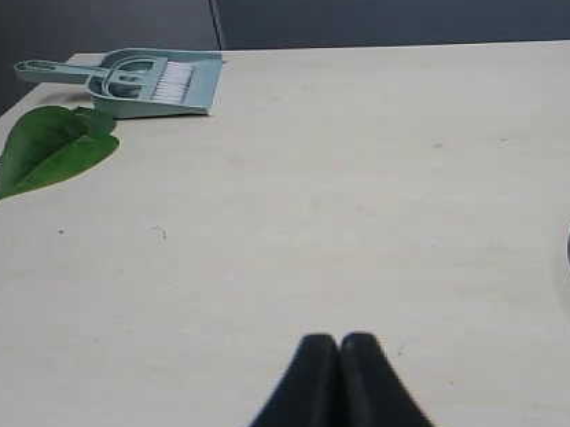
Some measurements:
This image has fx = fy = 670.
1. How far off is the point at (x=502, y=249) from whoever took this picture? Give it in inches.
Around 15.7 in.
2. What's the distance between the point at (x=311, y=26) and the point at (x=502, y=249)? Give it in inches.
Approximately 26.5 in.
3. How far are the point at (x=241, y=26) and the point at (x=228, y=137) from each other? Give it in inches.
Close to 20.7 in.
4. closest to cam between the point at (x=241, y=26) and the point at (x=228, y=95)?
The closer one is the point at (x=228, y=95).
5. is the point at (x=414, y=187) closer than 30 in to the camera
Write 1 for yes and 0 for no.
1
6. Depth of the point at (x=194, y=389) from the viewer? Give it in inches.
The camera is 13.6 in from the point at (x=194, y=389).
